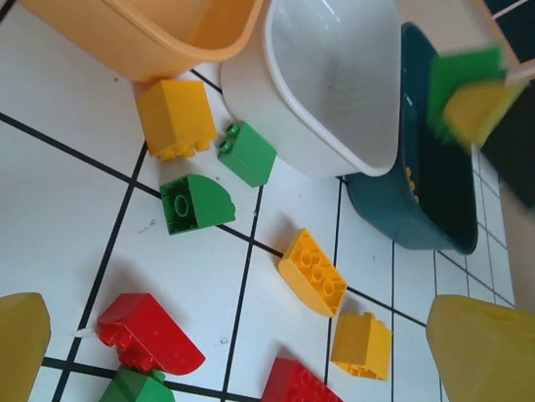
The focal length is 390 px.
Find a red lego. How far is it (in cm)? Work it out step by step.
Pixel: (135, 326)
Opposite edges: (113, 303), (175, 374)
Size in pixels = √((175 − 113)² + (374 − 303)²) = 94 px
True size ≈ 4.6 cm
Distance = focal length × true size ÷ size in pixels = 390 × 4.6 ÷ 94 = 19.1 cm
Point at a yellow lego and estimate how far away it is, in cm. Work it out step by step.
Pixel: (305, 267)
Opposite edges: (293, 291), (330, 262)
Size in pixels = √((330 − 293)² + (291 − 262)²) = 47 px
True size ≈ 3.6 cm
Distance = focal length × true size ÷ size in pixels = 390 × 3.6 ÷ 47 = 29.9 cm
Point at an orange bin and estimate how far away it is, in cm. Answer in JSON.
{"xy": [159, 6], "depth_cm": 27.2}
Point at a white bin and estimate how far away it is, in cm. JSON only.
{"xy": [313, 81], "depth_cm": 38.5}
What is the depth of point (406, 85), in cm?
50.0
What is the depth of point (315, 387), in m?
0.257
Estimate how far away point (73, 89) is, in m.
0.219
